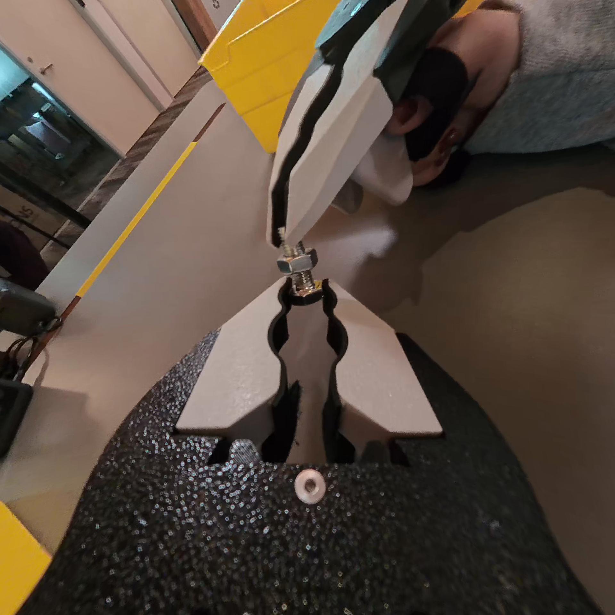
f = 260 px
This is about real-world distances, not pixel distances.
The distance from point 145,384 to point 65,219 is 407.0 centimetres.
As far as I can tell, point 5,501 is 22.1 centimetres from the camera.
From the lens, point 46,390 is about 27.7 centimetres away.
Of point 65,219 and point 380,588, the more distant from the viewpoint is point 65,219.
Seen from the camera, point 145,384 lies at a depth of 21.9 centimetres.
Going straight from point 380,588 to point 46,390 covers 38.0 centimetres.
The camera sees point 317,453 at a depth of 13.9 centimetres.
